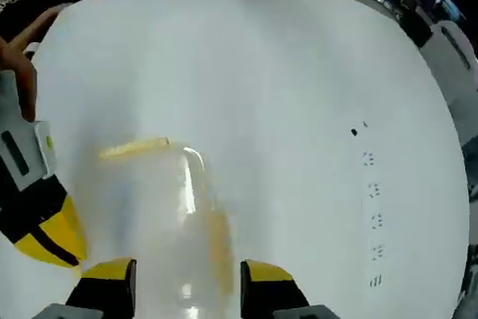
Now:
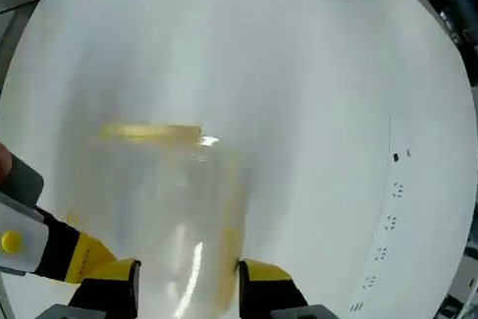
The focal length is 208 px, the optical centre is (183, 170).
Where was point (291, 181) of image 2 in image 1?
[268, 183]
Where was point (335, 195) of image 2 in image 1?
[312, 185]
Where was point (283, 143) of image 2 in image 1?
[252, 155]
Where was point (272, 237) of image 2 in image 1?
[267, 236]
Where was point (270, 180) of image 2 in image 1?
[250, 187]
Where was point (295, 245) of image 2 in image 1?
[292, 238]
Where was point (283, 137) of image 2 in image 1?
[251, 150]
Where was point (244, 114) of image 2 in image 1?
[215, 140]
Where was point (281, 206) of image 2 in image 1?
[266, 207]
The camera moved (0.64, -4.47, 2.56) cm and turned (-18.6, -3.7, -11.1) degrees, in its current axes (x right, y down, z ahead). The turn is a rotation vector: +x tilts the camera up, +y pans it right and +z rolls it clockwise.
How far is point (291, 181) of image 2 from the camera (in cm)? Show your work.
In image 1: (268, 183)
Lens distortion: too large to triangulate
Depth: about 17.9 cm
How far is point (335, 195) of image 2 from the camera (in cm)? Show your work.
In image 1: (312, 185)
Lens distortion: too large to triangulate
Depth: about 17.2 cm
